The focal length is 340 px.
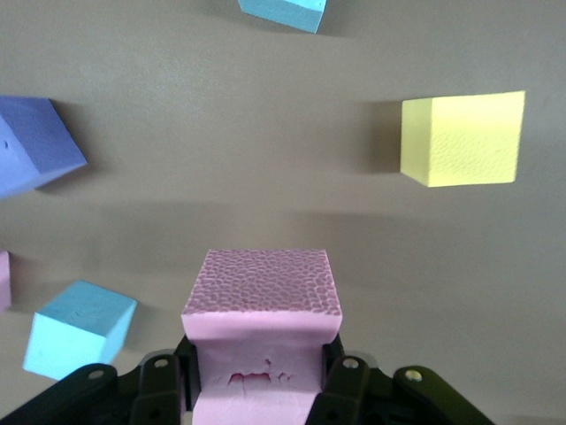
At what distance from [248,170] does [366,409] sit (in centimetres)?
22.8

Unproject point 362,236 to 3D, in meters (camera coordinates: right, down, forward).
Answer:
(0.071, 0.019, 0.318)

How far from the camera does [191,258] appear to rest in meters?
0.33

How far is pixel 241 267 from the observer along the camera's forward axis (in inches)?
6.85

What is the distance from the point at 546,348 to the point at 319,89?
1.142 ft

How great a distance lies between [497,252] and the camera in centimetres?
32.1

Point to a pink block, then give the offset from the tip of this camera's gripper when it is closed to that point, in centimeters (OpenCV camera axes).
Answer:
[262,297], offset (0.0, -2.7, -1.7)

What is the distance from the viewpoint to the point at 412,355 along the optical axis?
13.99 inches

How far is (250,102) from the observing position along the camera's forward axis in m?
0.28

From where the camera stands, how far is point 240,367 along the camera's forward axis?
0.476 feet

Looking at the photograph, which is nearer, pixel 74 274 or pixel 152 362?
pixel 152 362

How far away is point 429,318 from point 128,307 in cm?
29.5

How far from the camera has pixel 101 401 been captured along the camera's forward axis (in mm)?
102

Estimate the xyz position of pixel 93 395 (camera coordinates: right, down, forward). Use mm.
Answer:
(-56, 52, 99)

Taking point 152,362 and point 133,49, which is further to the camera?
point 133,49

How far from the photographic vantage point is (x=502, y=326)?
0.34m

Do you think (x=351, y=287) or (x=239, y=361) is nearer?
(x=239, y=361)

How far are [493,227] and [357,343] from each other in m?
0.17
